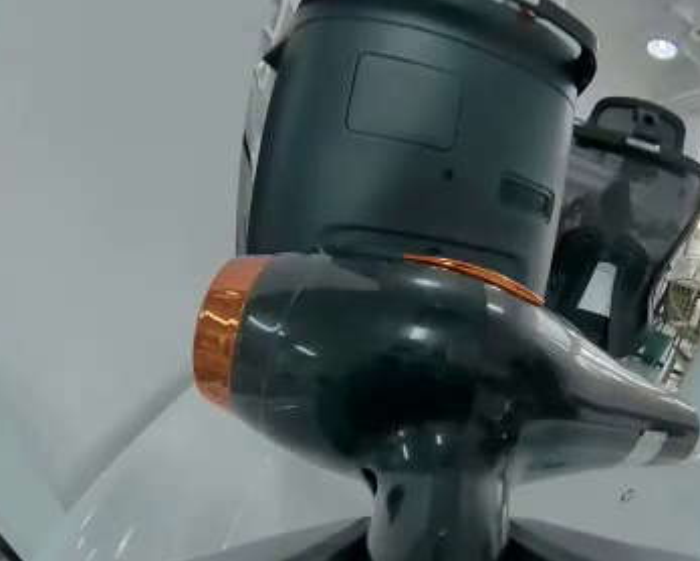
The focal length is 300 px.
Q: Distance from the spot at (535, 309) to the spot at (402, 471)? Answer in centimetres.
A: 6.7 centimetres
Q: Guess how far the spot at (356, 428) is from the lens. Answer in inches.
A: 3.3 inches
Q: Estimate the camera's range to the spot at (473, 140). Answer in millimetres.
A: 438 millimetres
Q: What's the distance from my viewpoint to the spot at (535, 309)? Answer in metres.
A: 0.087 metres
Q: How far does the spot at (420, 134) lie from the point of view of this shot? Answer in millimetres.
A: 435 millimetres
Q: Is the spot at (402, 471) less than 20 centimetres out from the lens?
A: Yes
